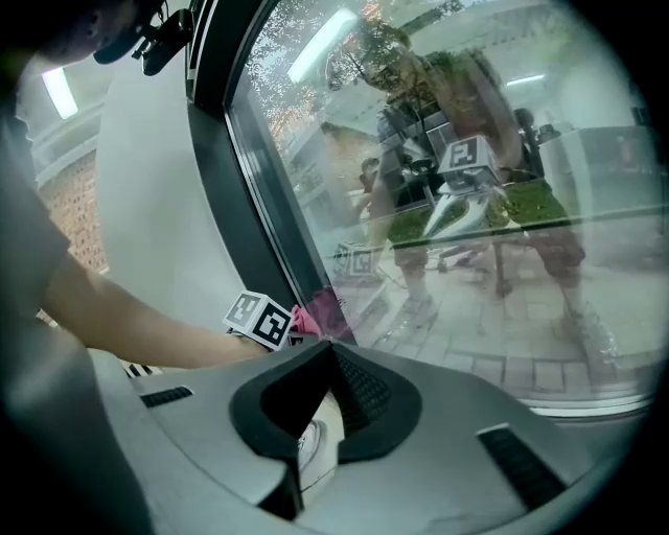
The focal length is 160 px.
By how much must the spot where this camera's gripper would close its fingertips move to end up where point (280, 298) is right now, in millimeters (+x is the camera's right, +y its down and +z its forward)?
(-120, 35, 277)

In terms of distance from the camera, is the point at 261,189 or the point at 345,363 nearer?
the point at 345,363

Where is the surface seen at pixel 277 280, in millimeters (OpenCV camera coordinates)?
(-132, 42, 378)

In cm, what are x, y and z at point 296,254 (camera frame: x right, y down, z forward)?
(-9.0, -2.4, 40.6)

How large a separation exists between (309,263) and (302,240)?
6.6 centimetres

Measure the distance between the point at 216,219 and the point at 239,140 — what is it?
0.728 ft

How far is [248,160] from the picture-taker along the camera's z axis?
1.088 ft

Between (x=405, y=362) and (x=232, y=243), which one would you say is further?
(x=232, y=243)

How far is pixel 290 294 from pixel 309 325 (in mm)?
100

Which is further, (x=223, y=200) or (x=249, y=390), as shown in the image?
(x=223, y=200)

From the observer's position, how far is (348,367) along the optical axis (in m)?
0.08

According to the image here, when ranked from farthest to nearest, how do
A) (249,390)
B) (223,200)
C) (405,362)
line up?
(223,200)
(405,362)
(249,390)

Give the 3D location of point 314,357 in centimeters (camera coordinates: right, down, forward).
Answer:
(-1.0, 5.4, 8.2)

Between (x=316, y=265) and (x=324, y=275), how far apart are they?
1.58 inches

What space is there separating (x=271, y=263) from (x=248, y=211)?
13.9cm

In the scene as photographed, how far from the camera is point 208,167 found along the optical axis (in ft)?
0.94

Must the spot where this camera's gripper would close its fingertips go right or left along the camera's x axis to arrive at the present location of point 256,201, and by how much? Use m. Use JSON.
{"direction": "left", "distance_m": 0.173}

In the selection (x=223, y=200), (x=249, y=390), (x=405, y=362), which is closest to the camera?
(x=249, y=390)

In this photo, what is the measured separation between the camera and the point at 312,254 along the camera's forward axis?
0.44 metres

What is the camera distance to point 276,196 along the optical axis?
0.38 meters

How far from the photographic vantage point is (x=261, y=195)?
1.162 ft

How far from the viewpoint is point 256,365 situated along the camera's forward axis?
0.07 m

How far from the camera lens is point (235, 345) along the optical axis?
194mm

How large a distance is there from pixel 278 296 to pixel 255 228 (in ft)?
0.58

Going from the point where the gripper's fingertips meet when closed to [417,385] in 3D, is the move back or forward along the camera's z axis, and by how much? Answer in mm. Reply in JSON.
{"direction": "back", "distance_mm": 56}

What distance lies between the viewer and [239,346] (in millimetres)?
197

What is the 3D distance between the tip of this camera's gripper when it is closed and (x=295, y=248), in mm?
326
